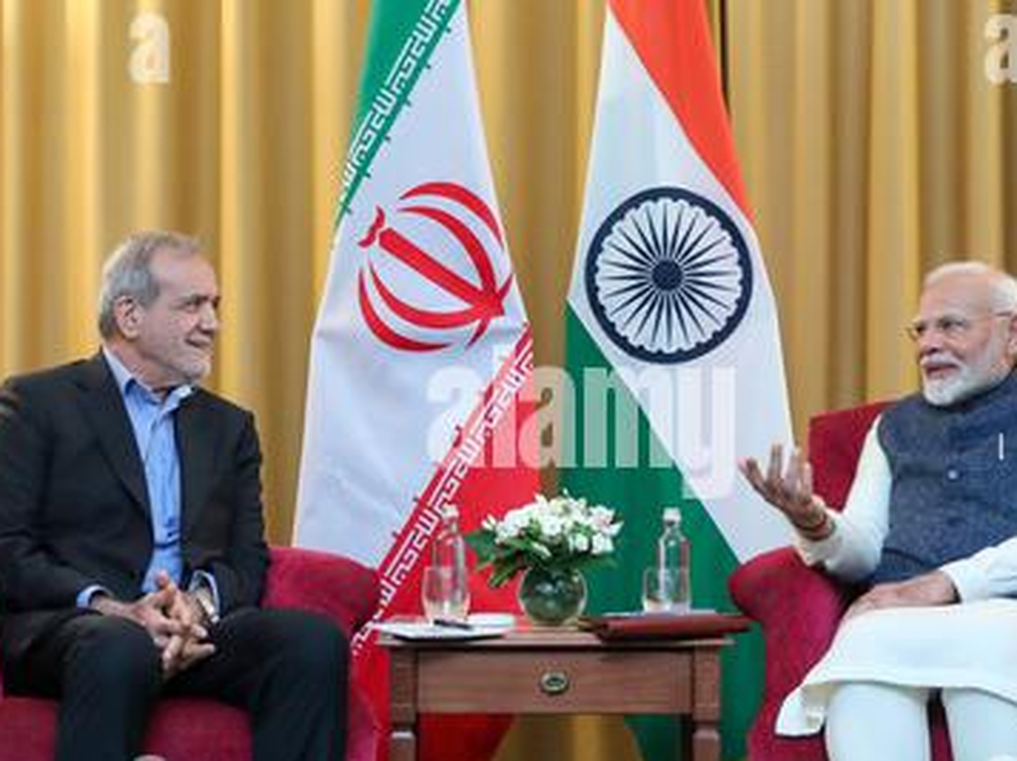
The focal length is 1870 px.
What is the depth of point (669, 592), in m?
3.561
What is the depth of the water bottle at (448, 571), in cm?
350.6
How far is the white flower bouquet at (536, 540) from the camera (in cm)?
347.1
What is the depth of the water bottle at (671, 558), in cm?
357.4
